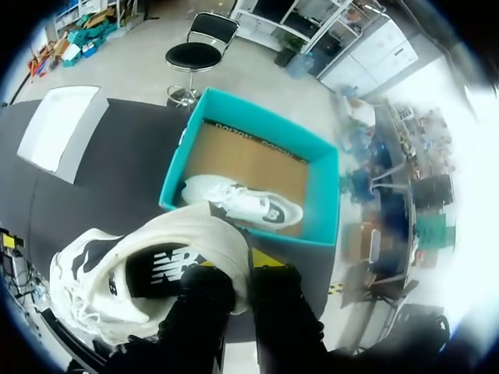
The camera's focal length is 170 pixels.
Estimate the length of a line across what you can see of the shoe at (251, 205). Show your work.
Actual span: about 29.0 cm
Endpoints: (185, 183), (298, 221)
Apparent span = sqrt((298 - 185)^2 + (221 - 183)^2) = 119 px
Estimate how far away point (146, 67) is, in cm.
120.8
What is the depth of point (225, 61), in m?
1.543
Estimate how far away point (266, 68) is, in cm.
175.0
